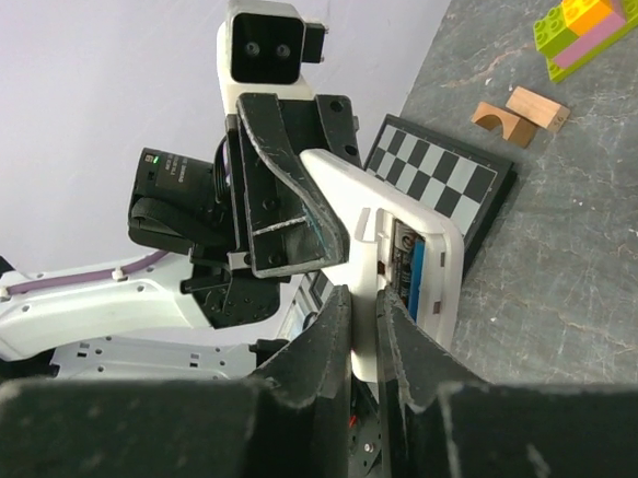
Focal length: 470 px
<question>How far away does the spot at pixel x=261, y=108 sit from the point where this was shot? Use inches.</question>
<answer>Close to 10.1 in.</answer>
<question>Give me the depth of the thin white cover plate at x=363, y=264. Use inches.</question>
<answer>Roughly 6.9 in.</answer>
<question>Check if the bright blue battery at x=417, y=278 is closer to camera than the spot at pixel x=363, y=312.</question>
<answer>No</answer>
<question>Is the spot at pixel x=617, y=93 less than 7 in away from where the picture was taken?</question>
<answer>No</answer>
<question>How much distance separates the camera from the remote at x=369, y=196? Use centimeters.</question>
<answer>Around 17.3 cm.</answer>
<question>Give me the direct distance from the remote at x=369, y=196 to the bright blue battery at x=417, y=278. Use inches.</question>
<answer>It's about 1.6 in.</answer>
